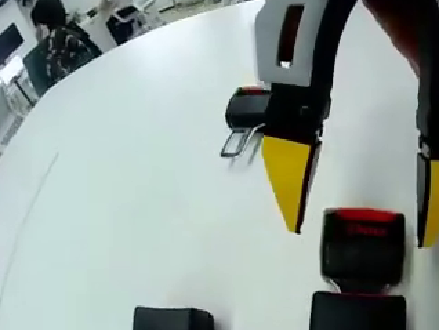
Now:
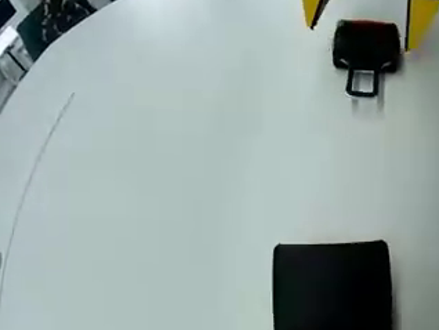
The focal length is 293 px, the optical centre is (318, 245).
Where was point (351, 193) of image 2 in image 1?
[205, 258]
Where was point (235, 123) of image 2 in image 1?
[143, 199]
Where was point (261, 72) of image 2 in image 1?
[169, 152]
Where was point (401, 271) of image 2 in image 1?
[231, 321]
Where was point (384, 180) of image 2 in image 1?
[231, 246]
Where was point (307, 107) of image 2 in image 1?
[191, 184]
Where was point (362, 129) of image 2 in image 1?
[225, 201]
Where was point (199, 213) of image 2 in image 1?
[114, 269]
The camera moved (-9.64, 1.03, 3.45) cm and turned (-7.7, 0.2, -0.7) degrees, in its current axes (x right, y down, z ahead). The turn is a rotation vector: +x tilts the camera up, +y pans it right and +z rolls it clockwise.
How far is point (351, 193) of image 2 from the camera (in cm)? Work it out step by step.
Same point in image 1: (205, 258)
Lens distortion: too large to triangulate
Estimated depth: about 15.7 cm
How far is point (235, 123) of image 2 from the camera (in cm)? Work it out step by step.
Same point in image 1: (143, 199)
Lens distortion: too large to triangulate
Estimated depth: about 17.8 cm
